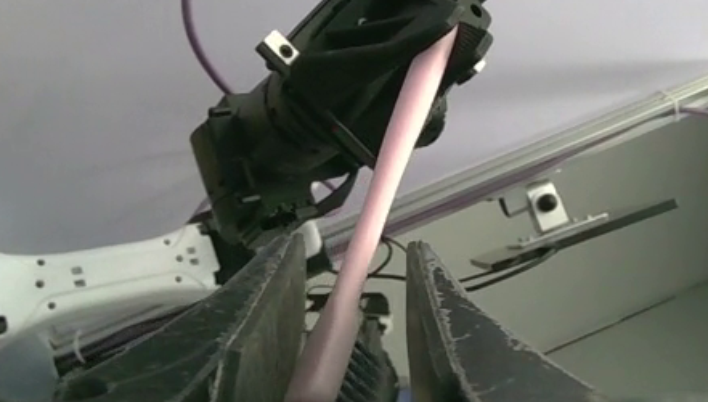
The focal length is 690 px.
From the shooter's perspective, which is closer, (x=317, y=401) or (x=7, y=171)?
(x=317, y=401)

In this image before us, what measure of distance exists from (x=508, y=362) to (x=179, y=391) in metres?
0.037

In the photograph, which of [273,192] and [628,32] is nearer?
[273,192]

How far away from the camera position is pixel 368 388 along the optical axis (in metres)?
0.718

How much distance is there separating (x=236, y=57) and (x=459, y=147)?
288mm

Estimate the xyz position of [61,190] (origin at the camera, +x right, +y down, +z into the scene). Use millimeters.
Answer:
(-328, -14, 797)

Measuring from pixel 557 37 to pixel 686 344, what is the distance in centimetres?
264.9

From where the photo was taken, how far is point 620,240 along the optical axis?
2922 mm

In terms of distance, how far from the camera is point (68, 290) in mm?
545

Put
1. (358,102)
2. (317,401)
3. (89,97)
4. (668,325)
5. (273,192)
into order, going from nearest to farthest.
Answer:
1. (317,401)
2. (358,102)
3. (273,192)
4. (89,97)
5. (668,325)

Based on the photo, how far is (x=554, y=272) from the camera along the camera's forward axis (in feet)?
9.752

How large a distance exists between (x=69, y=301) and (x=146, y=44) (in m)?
0.298

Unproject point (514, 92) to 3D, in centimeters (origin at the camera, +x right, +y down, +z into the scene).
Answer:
(19.2, -13.0, 80.9)

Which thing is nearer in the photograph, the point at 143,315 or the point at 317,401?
the point at 317,401

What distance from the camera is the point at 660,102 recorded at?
829 millimetres

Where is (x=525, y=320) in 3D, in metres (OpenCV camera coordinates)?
(0.767, 0.525, 3.104)

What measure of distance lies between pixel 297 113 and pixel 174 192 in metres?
0.510

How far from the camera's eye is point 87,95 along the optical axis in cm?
74.3

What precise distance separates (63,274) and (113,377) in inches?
20.04

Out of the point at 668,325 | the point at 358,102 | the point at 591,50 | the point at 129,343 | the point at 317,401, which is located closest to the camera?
the point at 317,401

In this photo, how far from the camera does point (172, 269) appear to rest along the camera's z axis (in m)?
0.609

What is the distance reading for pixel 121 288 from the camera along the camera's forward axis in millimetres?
573

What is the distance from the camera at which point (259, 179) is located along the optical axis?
1.341ft
